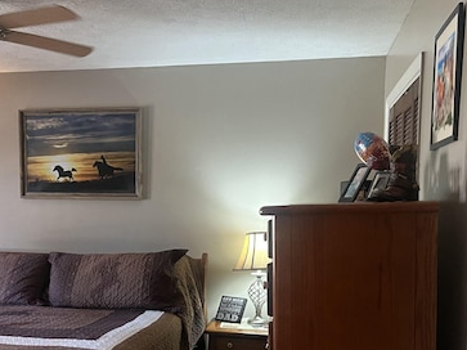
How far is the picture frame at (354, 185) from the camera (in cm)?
214.8
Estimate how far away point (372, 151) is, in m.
2.012
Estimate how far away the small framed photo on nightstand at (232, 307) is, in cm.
394.7
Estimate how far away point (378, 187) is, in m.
1.850
